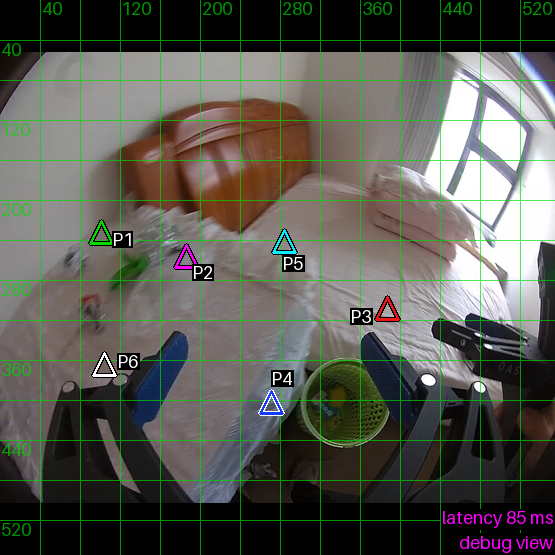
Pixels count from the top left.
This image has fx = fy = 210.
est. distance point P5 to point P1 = 73.4 centimetres
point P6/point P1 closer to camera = Point P6
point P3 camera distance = 75.7 centimetres
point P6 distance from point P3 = 88.1 centimetres
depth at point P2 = 39.2 centimetres
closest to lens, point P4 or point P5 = Point P4
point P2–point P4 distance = 30.3 centimetres
